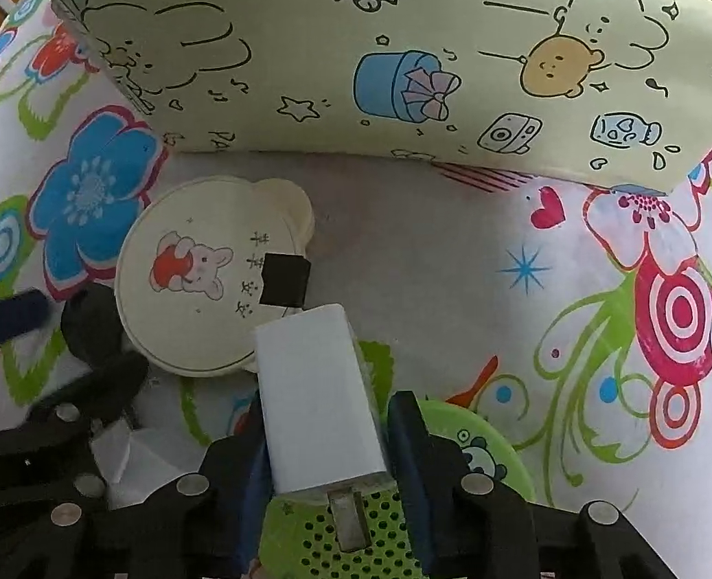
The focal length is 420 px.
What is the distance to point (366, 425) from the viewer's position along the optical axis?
0.298ft

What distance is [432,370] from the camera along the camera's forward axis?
0.136 metres

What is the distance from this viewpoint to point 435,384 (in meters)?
0.135

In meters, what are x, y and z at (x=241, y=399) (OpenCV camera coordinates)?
(-0.039, 0.038, 0.138)

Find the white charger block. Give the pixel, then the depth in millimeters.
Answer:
[319, 405], 94 millimeters

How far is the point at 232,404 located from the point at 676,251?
0.607 ft

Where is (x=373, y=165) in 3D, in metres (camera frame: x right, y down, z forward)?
(0.007, -0.046, 0.154)

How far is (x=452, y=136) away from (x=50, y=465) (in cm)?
15.1

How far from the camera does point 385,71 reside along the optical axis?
0.100 metres

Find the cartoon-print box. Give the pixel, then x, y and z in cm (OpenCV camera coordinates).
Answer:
[406, 60], at (1.3, -5.7, 9.4)

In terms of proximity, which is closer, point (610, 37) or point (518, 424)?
point (610, 37)

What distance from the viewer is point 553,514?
0.068 m

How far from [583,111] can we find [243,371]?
0.135m

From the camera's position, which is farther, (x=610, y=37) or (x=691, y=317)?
(x=691, y=317)

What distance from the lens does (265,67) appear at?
0.102 m

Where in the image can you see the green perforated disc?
(371, 577)

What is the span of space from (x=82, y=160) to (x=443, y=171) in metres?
0.165

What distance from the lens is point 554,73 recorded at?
88 mm

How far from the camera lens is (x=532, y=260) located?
14.2 cm

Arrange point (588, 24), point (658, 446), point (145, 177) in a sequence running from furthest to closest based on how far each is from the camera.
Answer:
point (145, 177)
point (658, 446)
point (588, 24)
